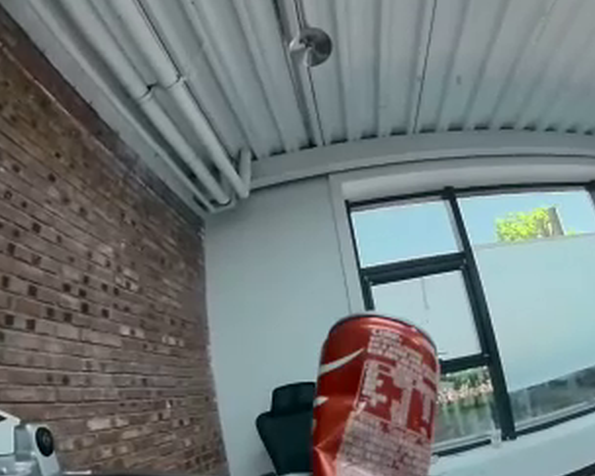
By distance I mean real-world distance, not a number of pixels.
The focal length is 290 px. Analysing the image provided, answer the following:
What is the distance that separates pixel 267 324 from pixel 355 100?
1.62 m

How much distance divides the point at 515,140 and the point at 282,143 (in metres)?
1.86

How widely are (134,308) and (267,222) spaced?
115.4cm

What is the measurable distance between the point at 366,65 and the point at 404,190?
40.90 inches

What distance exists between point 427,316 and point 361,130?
1496mm

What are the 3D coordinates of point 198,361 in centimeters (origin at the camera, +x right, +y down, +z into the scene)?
(-66.2, 74.3, 180.0)

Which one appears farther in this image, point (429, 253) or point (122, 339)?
point (429, 253)

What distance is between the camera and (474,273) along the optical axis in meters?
1.99

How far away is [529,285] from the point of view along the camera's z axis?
1.89 metres

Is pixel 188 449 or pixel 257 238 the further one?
pixel 257 238

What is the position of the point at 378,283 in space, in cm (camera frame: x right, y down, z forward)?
(61.0, 32.8, 218.2)

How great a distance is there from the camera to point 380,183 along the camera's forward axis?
2.33 metres

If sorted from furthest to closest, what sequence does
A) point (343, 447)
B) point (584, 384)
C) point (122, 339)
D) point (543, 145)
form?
point (543, 145) > point (584, 384) > point (122, 339) > point (343, 447)

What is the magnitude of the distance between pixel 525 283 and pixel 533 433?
4.003 feet

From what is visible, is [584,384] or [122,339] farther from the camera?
[584,384]

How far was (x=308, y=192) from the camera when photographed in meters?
2.36

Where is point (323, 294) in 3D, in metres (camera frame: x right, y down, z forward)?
(0.170, 0.373, 1.964)

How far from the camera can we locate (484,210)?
2.29 m

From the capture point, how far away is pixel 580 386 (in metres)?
1.42

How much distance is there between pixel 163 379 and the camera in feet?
4.70

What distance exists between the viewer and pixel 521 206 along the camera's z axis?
2237 millimetres

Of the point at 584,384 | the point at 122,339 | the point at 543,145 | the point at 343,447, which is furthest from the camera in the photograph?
the point at 543,145

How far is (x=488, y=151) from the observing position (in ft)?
6.91
